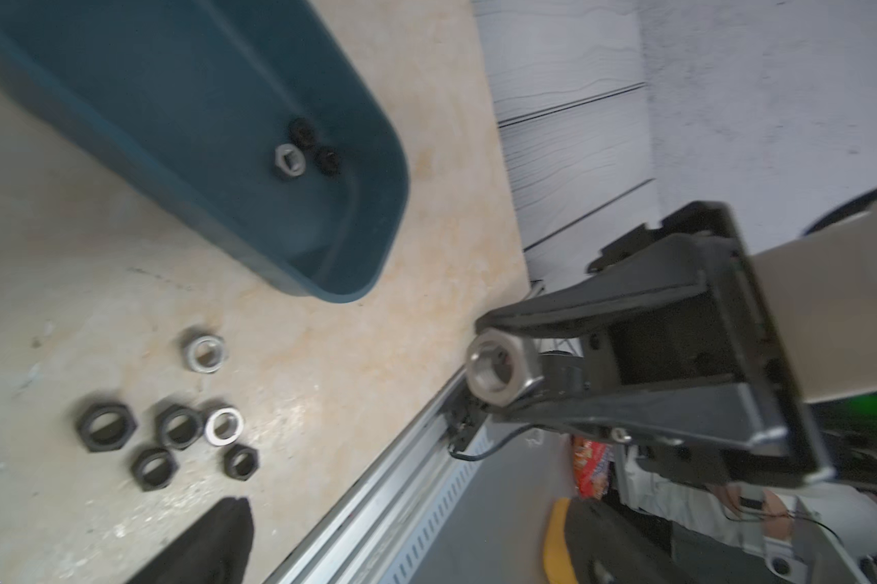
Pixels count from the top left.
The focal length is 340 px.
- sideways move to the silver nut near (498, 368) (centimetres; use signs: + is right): 3.4
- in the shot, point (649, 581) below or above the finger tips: below
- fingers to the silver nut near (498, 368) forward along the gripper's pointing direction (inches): 1.4
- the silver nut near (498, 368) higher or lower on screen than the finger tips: higher
